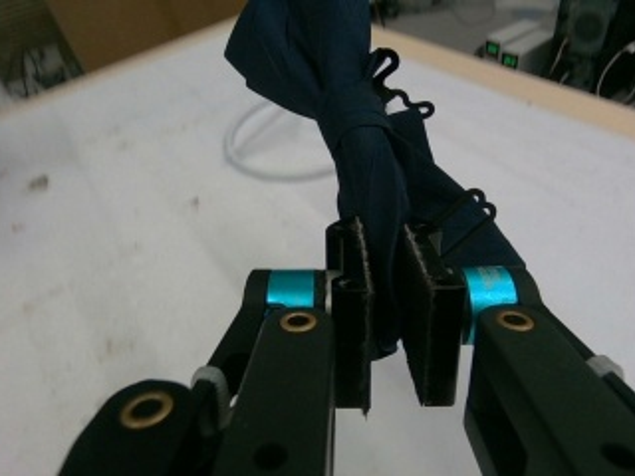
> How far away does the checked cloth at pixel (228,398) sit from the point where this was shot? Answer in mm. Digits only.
Not in view.
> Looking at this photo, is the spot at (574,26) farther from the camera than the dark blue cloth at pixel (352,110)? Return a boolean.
True
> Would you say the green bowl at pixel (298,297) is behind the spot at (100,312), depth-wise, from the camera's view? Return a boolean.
No green bowl visible.
